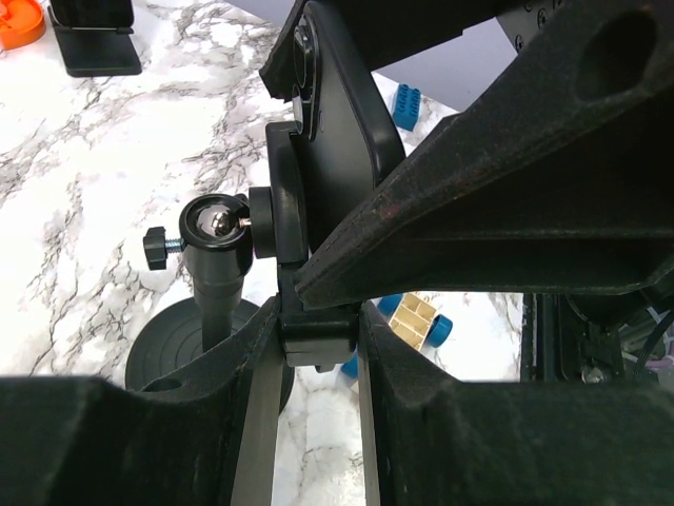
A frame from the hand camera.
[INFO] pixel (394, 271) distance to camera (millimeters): 95
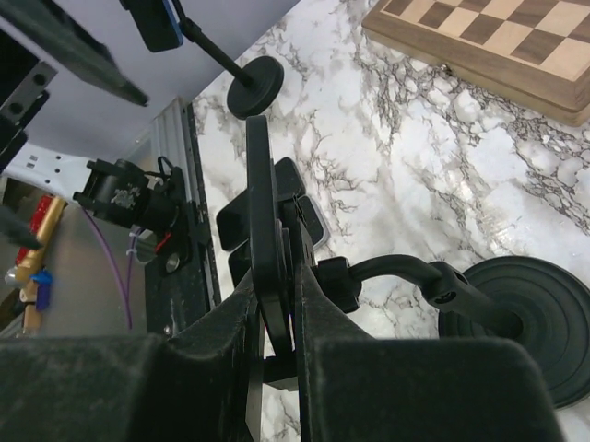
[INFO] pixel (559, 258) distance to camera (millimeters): 278
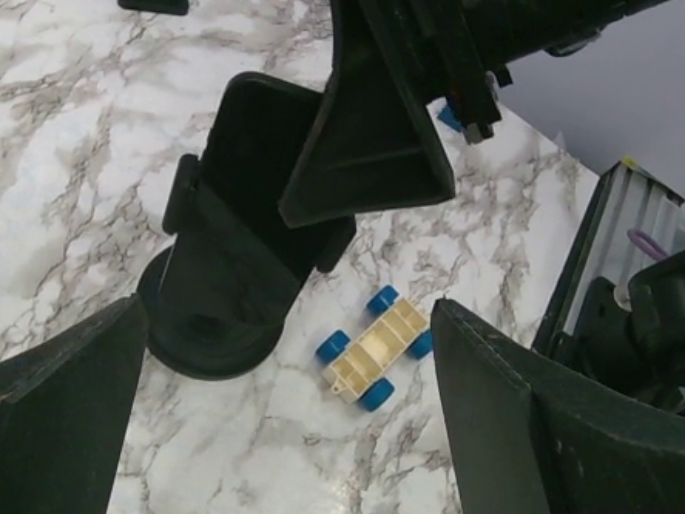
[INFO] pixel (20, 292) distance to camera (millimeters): 406
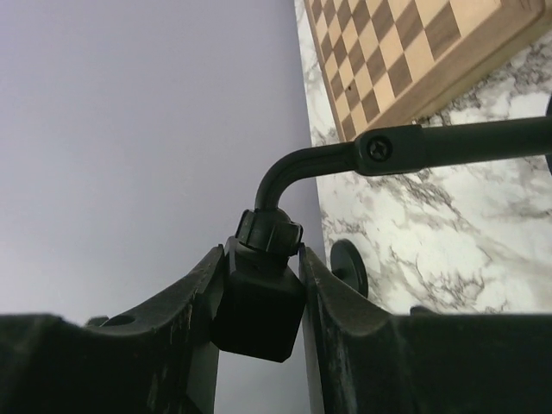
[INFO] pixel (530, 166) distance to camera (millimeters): 234
